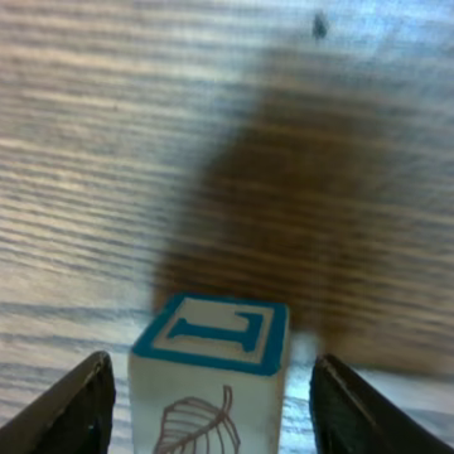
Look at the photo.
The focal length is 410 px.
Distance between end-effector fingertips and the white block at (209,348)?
roughly 18 mm
